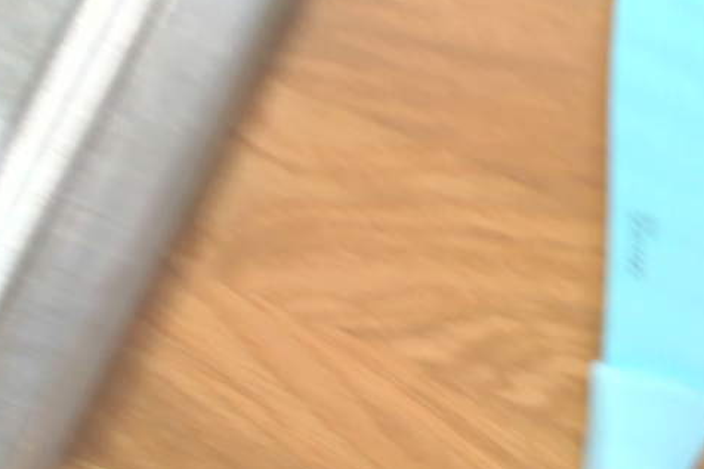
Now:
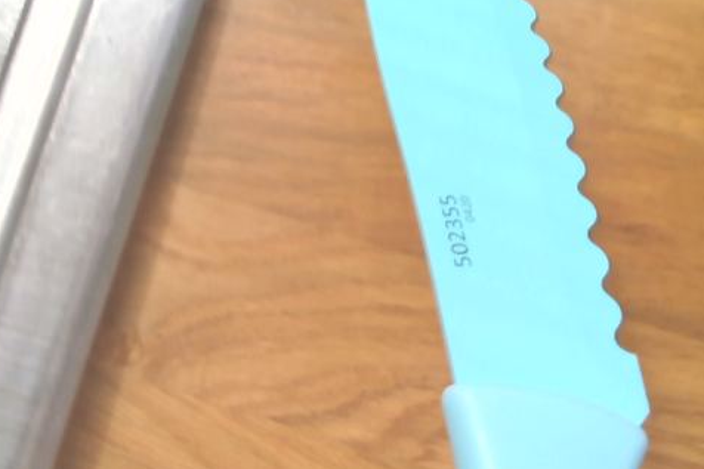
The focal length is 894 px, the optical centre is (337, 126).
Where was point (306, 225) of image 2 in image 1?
[408, 141]
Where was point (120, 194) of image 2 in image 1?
[218, 86]
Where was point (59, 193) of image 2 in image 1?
[152, 77]
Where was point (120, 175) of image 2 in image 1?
[220, 65]
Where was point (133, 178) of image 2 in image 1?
[233, 70]
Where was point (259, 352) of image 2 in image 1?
[343, 268]
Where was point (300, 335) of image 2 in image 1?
[389, 255]
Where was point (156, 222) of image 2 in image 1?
[246, 119]
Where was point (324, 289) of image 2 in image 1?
[419, 210]
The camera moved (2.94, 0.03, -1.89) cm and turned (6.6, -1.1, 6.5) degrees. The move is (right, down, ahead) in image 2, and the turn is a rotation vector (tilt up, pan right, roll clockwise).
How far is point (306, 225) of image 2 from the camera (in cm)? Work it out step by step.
Same point in image 1: (408, 141)
Lens distortion: small
Corrected for the turn = (408, 141) rotated by (-6.6, 1.1, -6.5) degrees = (433, 235)
Parallax in x = 433 - 306 = 127 px
Pixels from centre = 433 - 337 = 96 px
Depth = (focal length * move right - pixels from centre * move ahead) / parallax = (894 * 2.94 - 96 * (-1.89)) / 127 = (2628.36 - (-181.44)) / 127 = 2809.8 / 127 = 22.1 cm
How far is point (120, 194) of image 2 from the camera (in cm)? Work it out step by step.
Same point in image 1: (218, 86)
Lens distortion: small
Corrected for the turn = (218, 86) rotated by (-6.6, 1.1, -6.5) degrees = (237, 202)
Parallax in x = 237 - 120 = 117 px
Pixels from centre = 237 - 337 = -100 px
Depth = (focal length * move right - pixels from centre * move ahead) / parallax = (894 * 2.94 - (-100) * (-1.89)) / 117 = (2628.36 - 189) / 117 = 2439.36 / 117 = 20.8 cm
